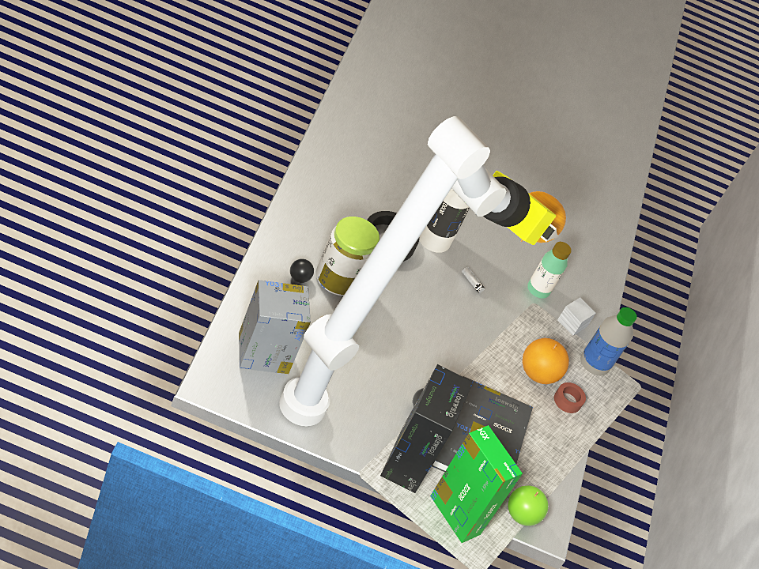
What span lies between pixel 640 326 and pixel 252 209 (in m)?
0.966

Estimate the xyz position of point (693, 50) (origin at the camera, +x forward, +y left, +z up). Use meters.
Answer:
(4.265, -0.929, 0.693)

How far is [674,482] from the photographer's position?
3039mm

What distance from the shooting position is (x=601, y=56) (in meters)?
3.033

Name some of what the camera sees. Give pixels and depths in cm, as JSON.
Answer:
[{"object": "ball", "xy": [301, 270], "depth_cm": 235.0}, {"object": "cube", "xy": [576, 316], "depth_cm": 246.4}]

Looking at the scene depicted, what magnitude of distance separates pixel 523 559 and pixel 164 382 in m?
0.814

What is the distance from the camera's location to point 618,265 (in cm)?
263.6

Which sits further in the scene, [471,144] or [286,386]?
[286,386]

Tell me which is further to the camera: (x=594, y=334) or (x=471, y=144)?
(x=594, y=334)

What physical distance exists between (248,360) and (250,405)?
0.235 ft

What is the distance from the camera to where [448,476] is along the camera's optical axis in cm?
212.7

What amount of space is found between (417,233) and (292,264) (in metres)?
0.459

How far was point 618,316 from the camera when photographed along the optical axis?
2366mm

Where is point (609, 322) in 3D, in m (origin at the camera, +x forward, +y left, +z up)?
(2.384, -0.380, -0.062)

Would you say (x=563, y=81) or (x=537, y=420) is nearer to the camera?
(x=537, y=420)

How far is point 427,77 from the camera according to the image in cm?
281.7

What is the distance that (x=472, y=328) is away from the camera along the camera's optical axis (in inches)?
95.65

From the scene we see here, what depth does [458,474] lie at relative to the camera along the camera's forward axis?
2.106 meters
